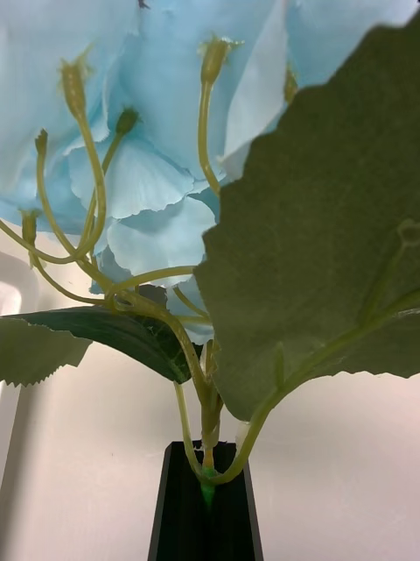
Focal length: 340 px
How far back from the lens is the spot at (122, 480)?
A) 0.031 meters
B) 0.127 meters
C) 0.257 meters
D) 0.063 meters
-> C
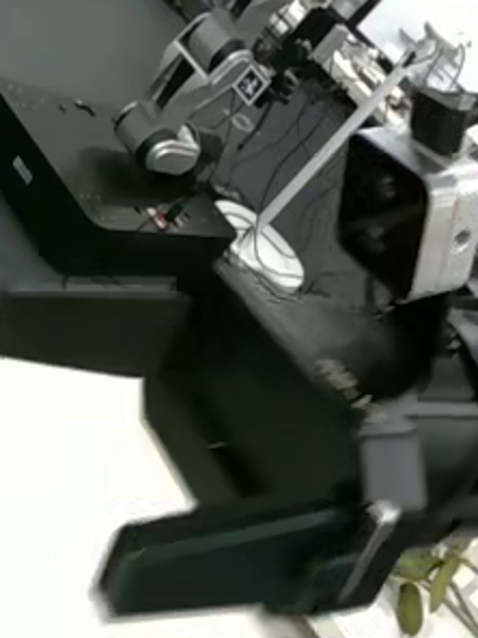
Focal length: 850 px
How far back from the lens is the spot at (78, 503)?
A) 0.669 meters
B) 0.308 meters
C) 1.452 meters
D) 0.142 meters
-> A
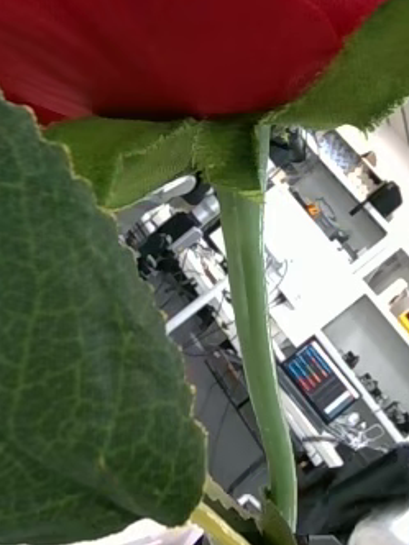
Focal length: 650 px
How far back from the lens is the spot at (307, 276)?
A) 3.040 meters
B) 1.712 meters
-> A
